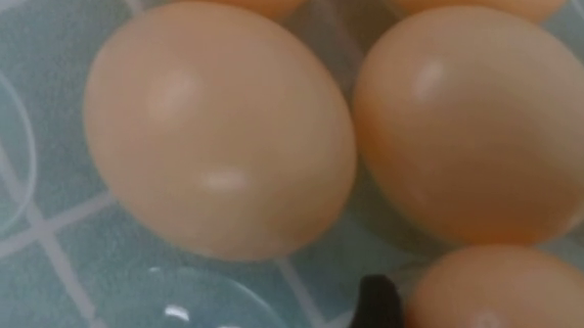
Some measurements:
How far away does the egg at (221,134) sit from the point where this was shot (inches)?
4.0

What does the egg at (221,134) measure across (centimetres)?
5.2

